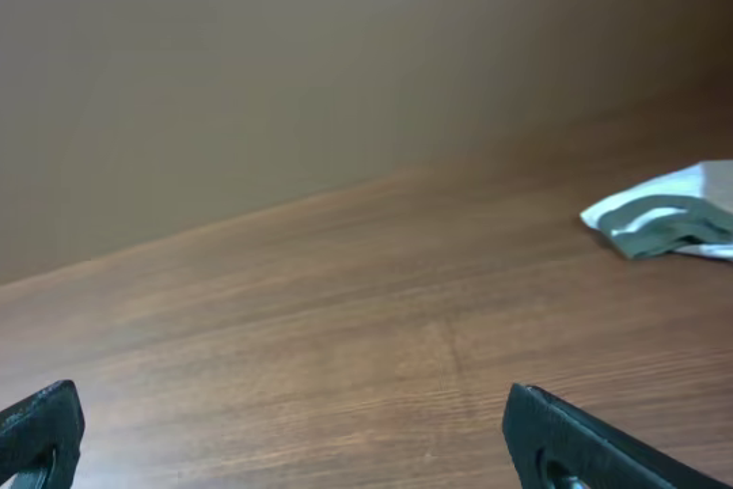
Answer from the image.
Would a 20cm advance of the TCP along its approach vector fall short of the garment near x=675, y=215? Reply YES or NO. YES
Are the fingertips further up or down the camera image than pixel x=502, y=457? up
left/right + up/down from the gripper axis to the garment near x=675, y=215 28.8cm right and 5.0cm down
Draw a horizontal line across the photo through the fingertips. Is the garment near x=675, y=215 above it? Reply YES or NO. YES
